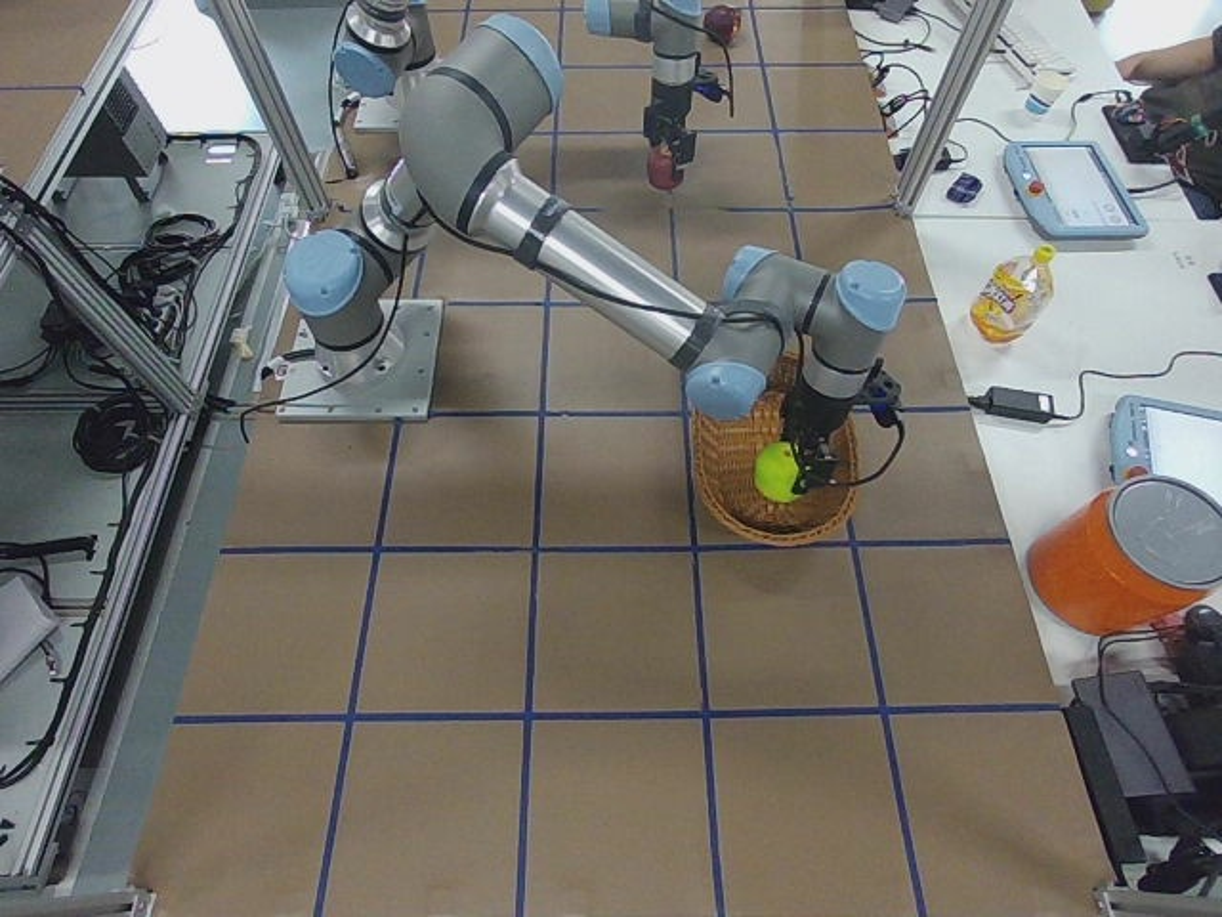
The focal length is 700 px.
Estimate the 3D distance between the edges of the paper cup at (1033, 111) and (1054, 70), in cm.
11.3
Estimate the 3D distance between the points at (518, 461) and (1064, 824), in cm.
88.3
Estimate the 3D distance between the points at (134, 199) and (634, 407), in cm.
217.3
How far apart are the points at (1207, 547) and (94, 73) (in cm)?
231.2
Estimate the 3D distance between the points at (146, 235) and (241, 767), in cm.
204.5
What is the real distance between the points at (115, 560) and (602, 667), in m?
1.451
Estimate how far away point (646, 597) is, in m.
1.030
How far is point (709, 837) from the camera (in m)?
0.874
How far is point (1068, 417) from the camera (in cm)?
126.2
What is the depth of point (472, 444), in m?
1.157
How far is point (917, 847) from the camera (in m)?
0.867
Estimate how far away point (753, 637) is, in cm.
99.9
